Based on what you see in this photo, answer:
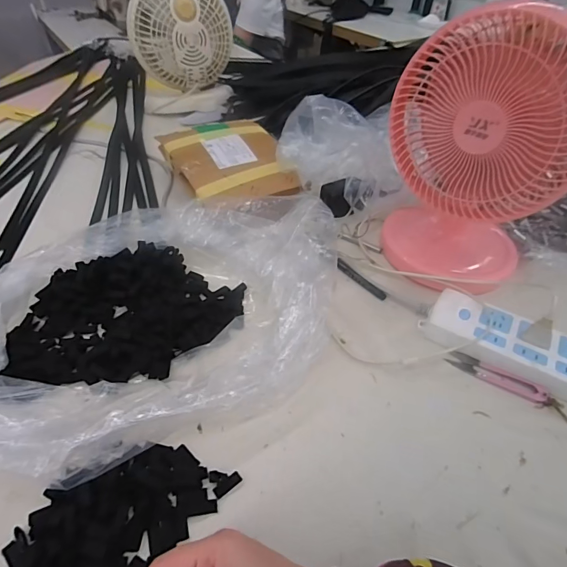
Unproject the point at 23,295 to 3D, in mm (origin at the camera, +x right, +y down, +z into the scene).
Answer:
(-303, 14, 444)

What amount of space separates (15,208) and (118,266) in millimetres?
300

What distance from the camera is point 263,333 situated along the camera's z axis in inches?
17.72

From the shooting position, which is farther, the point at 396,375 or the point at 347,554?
the point at 396,375

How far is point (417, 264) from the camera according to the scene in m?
0.56

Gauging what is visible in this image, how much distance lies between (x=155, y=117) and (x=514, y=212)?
2.570 feet

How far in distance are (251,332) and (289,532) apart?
0.21 metres

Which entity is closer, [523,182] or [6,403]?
[6,403]

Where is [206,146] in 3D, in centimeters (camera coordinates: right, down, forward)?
(-13.0, -23.1, 64.9)

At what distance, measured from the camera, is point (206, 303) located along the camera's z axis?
1.560 feet

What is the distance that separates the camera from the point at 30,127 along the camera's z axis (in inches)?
32.66

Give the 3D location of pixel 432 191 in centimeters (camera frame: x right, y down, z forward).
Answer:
(18.6, -11.5, 47.9)

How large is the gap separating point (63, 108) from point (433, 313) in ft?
3.10

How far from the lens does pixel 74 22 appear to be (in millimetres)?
1642

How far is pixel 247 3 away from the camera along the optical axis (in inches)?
56.57

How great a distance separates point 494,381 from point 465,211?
0.651ft

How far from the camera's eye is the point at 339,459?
0.36 m

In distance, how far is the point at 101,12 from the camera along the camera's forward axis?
1.63m

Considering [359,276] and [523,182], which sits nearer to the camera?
[523,182]

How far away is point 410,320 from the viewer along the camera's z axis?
19.15 inches

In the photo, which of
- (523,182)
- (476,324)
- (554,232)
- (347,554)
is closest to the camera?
(347,554)

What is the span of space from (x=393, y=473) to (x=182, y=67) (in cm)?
85.0

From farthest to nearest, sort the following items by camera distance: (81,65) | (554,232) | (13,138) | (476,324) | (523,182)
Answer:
(81,65) → (13,138) → (554,232) → (476,324) → (523,182)
